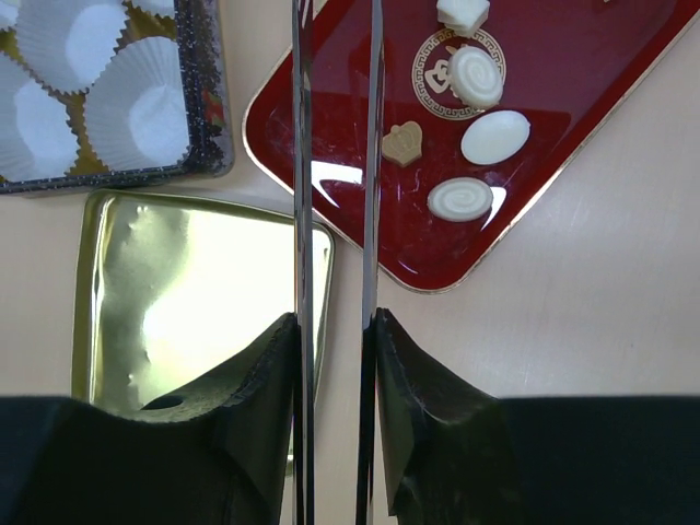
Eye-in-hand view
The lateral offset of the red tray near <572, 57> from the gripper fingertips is 0.13 meters right.
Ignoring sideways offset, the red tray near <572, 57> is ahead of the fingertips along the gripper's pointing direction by 0.17 meters.
